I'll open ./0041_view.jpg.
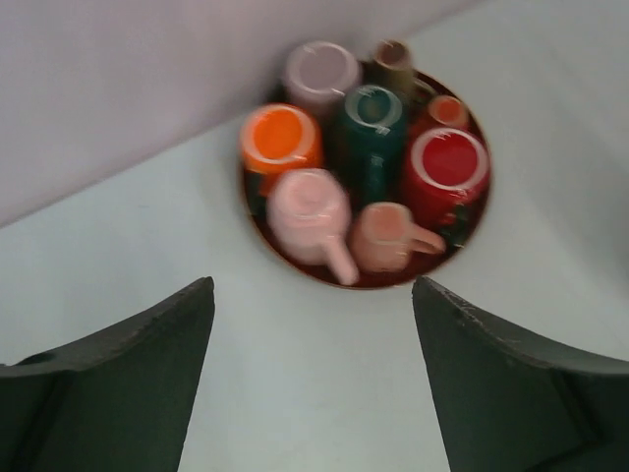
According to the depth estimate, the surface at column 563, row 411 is 5.8cm from the camera.
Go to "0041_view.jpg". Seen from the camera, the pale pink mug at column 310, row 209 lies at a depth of 37.3cm.
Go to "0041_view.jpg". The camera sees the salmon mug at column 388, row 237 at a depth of 35.9cm.
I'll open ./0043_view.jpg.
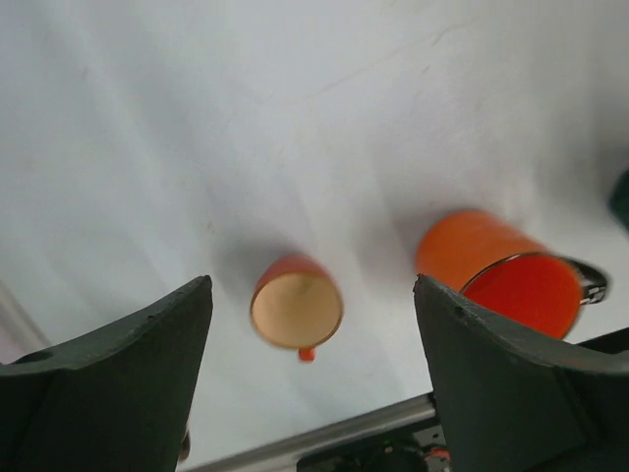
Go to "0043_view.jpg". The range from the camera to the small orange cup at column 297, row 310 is 30.2cm.
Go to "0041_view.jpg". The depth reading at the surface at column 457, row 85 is 50.9cm.
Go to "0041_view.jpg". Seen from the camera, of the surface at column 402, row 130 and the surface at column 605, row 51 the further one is the surface at column 605, row 51.
